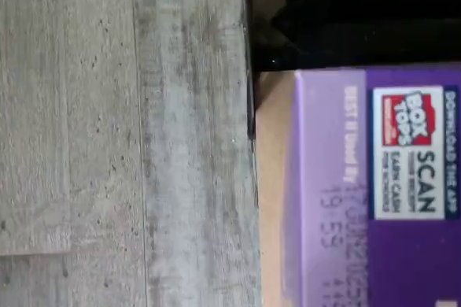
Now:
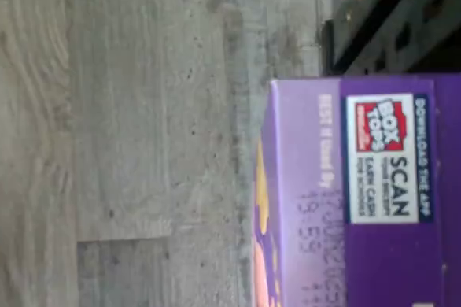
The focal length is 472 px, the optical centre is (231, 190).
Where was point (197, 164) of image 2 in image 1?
[102, 167]
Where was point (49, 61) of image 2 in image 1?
out of view
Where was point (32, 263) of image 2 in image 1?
out of view
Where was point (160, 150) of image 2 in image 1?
[60, 151]
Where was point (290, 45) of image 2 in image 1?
[211, 27]
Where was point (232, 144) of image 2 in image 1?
[143, 143]
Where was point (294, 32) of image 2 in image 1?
[215, 12]
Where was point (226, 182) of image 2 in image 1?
[135, 187]
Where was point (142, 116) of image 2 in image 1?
[39, 111]
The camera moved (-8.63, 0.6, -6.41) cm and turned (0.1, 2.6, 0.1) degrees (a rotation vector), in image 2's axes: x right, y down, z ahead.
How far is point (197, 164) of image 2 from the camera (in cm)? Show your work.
In image 1: (102, 167)
Lens distortion: small
Corrected for the turn = (102, 167) rotated by (-0.1, -2.6, -0.1) degrees = (79, 168)
Parallax in x = 79 − 197 = -118 px
Pixels from centre = 79 − 231 = -152 px
Depth = (focal length × move right − pixels from centre × move ahead) ÷ parallax = (472 × (-8.63) − (-152) × (-6.41)) ÷ (-118) = (-4073.36 − 974.32) ÷ (-118) = -5047.68 ÷ (-118) = 42.8 cm
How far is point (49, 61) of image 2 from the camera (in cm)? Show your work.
In image 1: out of view, so can't triangulate
Depth ≈ 43.4 cm
